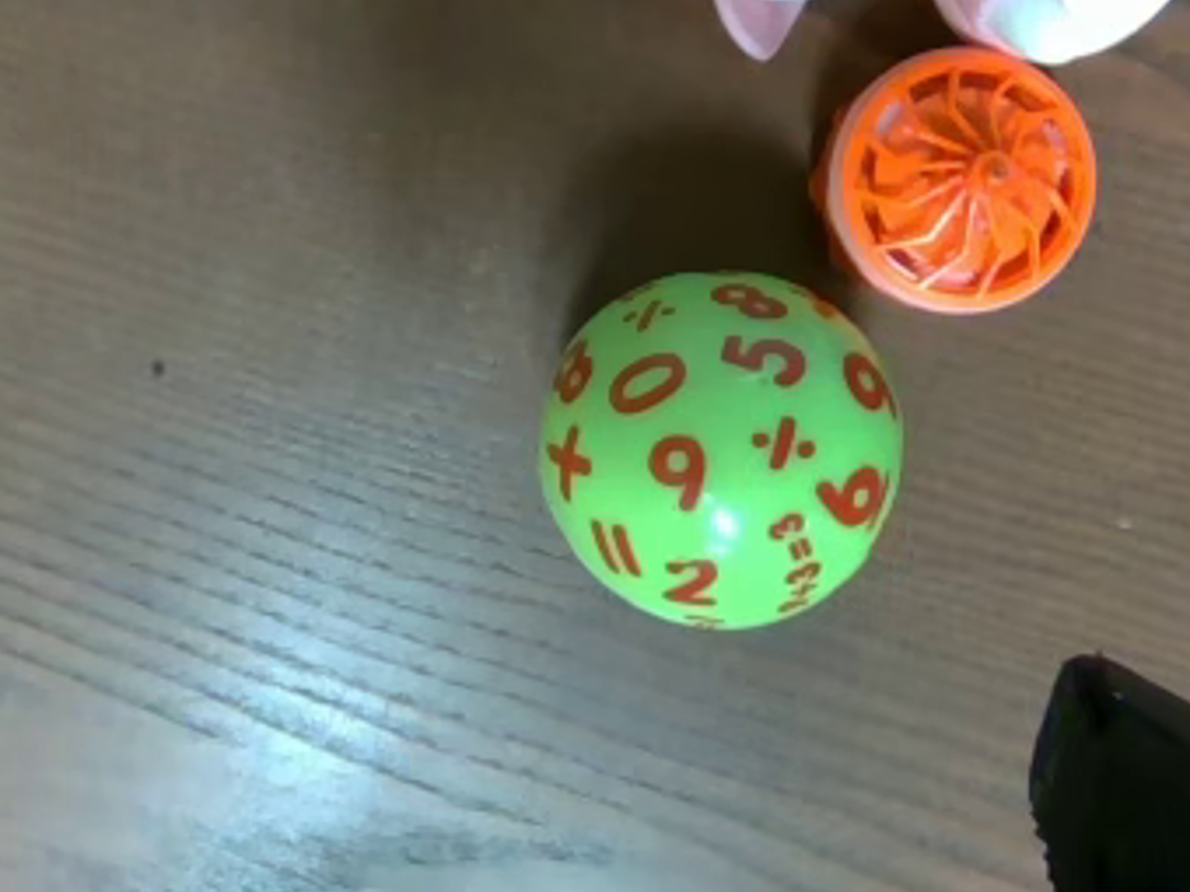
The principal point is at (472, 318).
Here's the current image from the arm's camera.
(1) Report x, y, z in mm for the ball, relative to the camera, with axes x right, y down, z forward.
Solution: (39, 16, 183)
